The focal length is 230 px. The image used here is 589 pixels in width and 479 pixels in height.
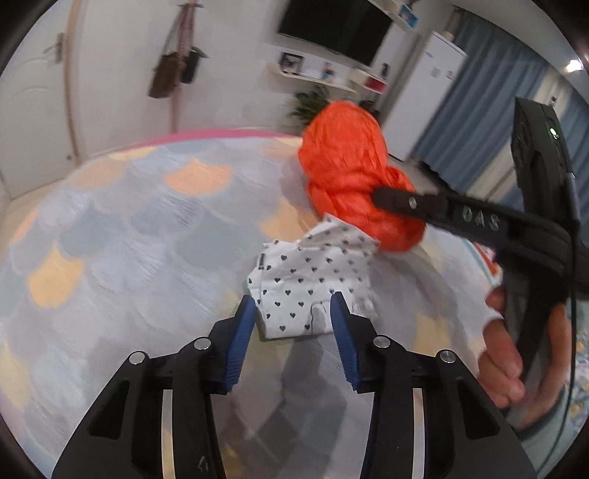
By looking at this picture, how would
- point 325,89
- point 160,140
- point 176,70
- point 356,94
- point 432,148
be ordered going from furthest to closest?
point 432,148
point 356,94
point 325,89
point 176,70
point 160,140

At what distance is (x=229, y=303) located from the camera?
0.130m

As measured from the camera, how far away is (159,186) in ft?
0.530

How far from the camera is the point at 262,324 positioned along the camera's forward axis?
12.5 cm

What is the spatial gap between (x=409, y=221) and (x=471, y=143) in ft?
9.366

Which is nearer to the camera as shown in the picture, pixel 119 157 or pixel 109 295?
pixel 109 295

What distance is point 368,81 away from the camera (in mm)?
1688

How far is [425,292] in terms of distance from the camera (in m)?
0.189

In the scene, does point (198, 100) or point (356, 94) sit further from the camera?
point (356, 94)

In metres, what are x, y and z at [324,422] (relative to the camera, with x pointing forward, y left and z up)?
(0.100, -0.017, -0.102)

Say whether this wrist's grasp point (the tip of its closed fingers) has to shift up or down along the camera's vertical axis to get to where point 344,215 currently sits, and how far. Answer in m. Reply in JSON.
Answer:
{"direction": "up", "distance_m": 0.055}

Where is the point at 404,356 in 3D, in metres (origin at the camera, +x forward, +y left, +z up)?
(0.066, -0.038, -0.040)

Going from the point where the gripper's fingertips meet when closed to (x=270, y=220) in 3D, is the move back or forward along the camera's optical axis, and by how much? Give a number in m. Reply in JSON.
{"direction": "forward", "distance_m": 0.049}

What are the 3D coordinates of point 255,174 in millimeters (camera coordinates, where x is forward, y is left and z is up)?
(205, 37, 65)

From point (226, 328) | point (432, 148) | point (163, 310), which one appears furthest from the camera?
point (432, 148)

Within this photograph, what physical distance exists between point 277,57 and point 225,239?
174.4 centimetres

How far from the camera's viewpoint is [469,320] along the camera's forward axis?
0.617 ft

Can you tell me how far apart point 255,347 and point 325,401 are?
5.3 cm

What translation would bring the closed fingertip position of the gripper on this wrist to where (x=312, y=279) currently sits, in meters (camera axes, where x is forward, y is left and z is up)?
(0.010, -0.011, 0.013)

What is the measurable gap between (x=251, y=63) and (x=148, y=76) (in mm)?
718

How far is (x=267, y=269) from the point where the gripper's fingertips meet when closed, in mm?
26

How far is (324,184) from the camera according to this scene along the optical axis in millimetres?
168

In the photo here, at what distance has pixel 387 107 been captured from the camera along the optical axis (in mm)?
2134

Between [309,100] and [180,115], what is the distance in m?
1.024

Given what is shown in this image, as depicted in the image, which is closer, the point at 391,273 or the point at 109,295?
the point at 109,295

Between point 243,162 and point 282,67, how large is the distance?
5.479 feet

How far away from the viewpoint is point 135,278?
0.116 meters
